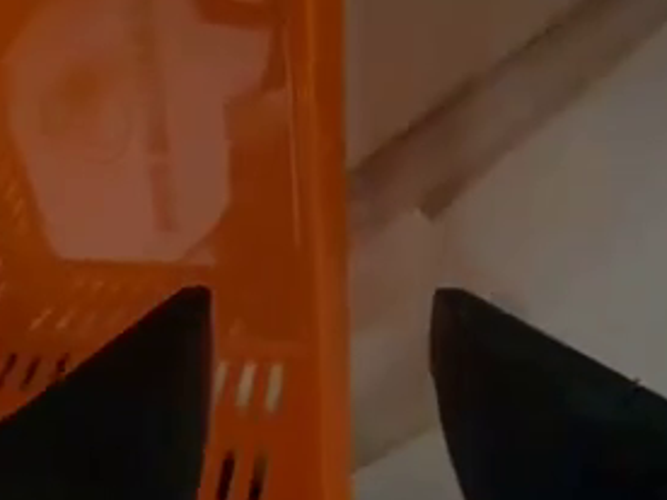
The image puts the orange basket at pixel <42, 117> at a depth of 18.2 centimeters.
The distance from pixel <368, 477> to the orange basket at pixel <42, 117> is 12.7 centimeters.
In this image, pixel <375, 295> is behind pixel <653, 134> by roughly 4.0 centimeters.
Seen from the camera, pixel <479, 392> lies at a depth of 9.2 centimeters.
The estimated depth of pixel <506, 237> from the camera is 16.5 centimeters.
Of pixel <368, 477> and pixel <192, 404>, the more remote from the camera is pixel <368, 477>.
